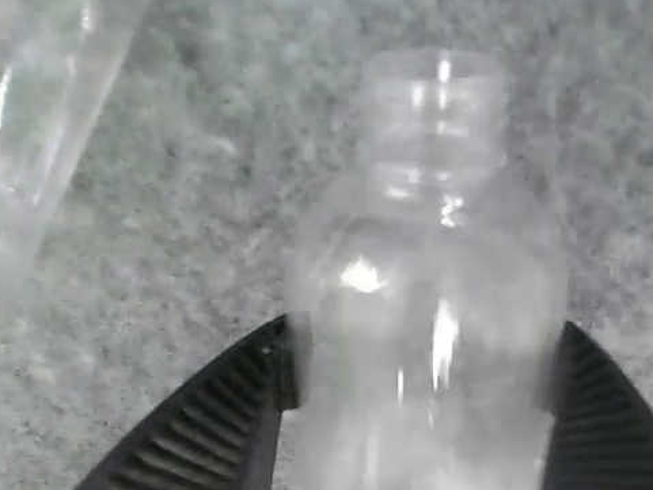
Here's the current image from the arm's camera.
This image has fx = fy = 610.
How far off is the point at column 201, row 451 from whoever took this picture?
About 95 mm.
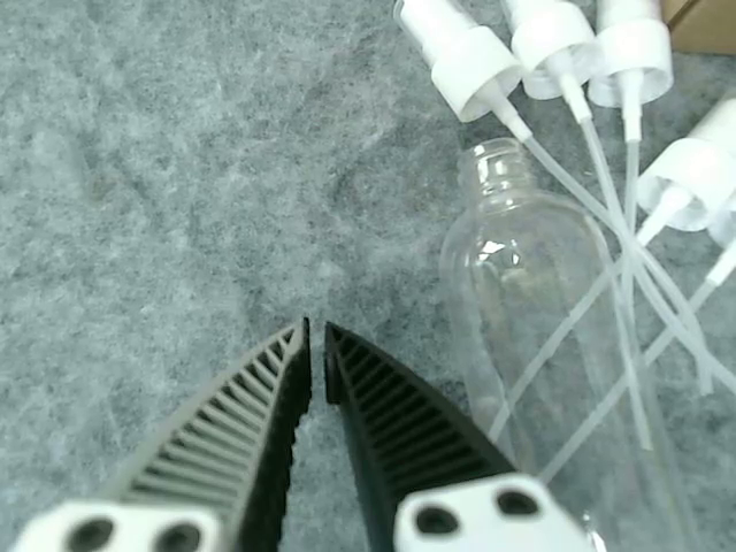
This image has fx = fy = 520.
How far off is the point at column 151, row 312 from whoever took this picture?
About 154 mm.
